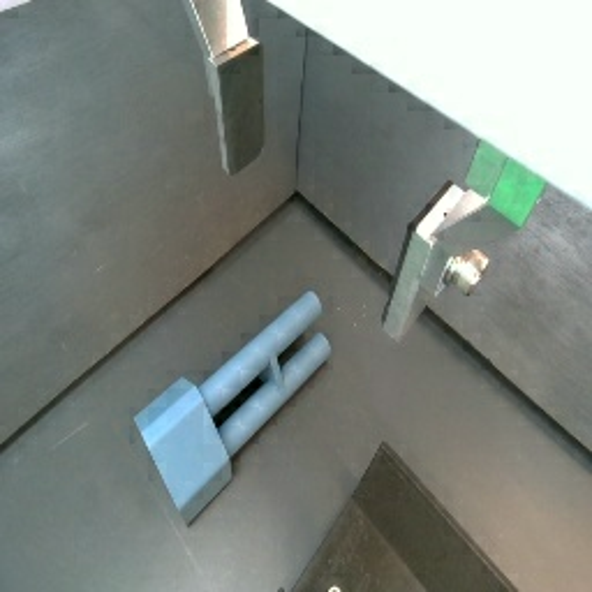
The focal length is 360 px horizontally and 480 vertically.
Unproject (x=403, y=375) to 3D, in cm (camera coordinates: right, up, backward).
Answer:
(10.0, -5.1, -31.5)

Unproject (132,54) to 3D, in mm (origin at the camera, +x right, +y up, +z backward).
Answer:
(-137, 161, -315)

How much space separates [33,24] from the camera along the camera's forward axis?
0.28m

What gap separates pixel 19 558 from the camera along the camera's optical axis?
0.814 ft

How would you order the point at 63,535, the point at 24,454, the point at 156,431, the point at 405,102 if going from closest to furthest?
the point at 156,431 < the point at 63,535 < the point at 24,454 < the point at 405,102

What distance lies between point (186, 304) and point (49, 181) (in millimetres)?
134

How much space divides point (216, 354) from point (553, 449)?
0.28 meters

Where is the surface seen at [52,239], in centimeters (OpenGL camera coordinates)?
(-19.1, 3.6, -28.9)

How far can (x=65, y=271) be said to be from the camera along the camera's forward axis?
295 mm

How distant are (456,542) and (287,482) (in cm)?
11.7

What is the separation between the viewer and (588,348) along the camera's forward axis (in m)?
0.28

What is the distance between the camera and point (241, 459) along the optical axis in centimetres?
28.1

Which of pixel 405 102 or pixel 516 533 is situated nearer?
pixel 516 533

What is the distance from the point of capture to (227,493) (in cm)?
26.9

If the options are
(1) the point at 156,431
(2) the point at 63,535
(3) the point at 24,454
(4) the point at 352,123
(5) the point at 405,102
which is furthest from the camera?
(4) the point at 352,123

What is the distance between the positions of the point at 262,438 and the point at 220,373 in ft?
0.20

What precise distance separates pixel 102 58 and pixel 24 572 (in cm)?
29.8

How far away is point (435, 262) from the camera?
0.12m

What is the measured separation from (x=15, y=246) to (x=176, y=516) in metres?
0.20

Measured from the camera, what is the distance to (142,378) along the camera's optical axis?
31.2 cm

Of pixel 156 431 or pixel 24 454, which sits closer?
pixel 156 431

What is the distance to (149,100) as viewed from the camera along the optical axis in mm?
323

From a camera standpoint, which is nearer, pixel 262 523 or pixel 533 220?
pixel 262 523
